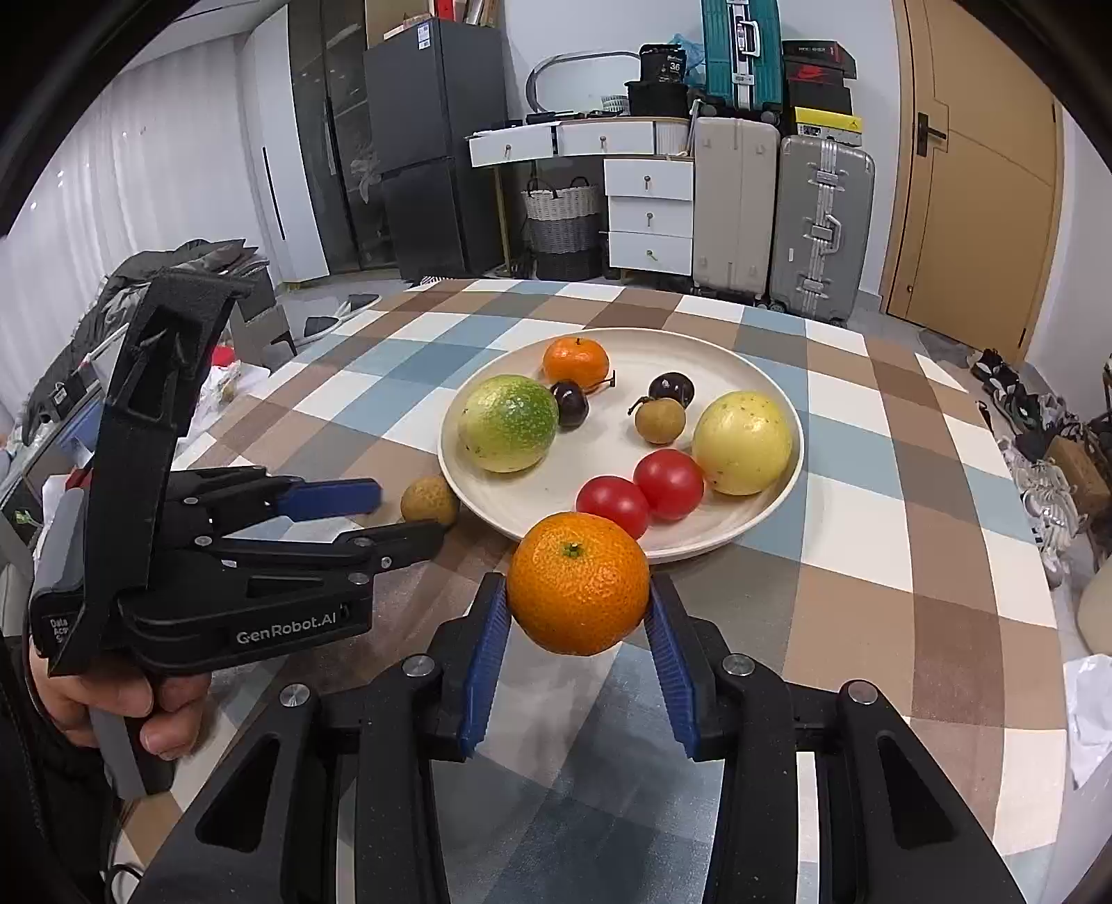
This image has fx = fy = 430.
[INFO] distance from camera to the orange @ [579, 583]: 11.1 centimetres
[INFO] the orange @ [579, 583] real width: 4.1 centimetres
